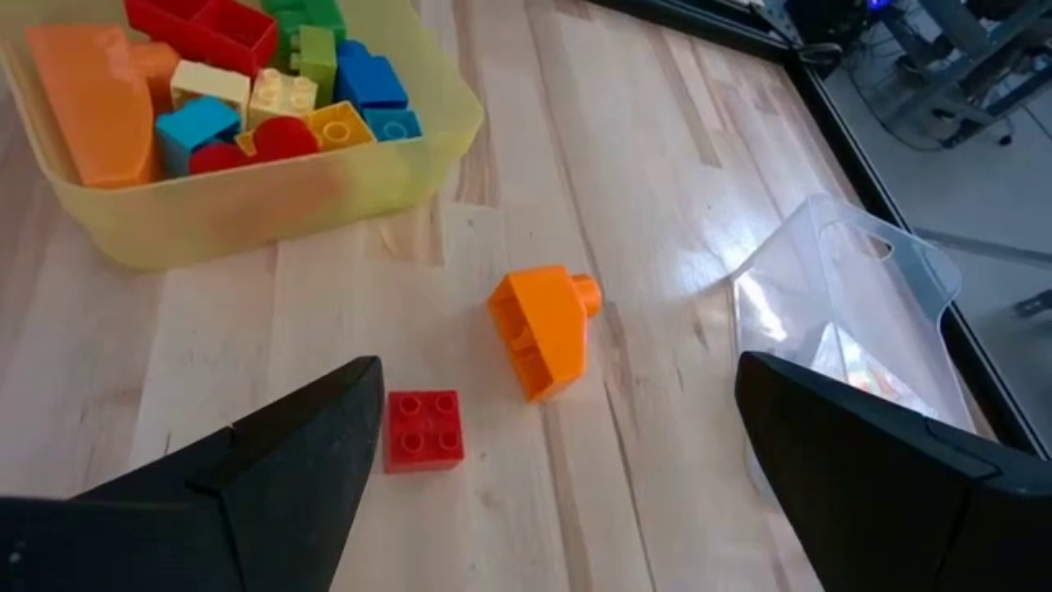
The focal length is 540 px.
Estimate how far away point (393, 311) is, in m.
0.278
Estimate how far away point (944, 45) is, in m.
2.983
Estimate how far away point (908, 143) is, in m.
3.107
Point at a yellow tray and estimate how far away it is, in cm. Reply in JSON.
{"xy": [173, 222], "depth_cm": 22.2}
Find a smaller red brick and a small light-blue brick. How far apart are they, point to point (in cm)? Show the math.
Smaller red brick: at (421, 430), depth ~ 23.3 cm
Small light-blue brick: at (206, 122), depth ~ 25.1 cm
Offset across the image ~ 17.5 cm
Depth offset = 25.1 - 23.3 = 1.8 cm
Straight-line distance = sqrt(offset across the image**2 + depth offset**2) = sqrt(17.5**2 + 1.8**2) = 17.6 cm
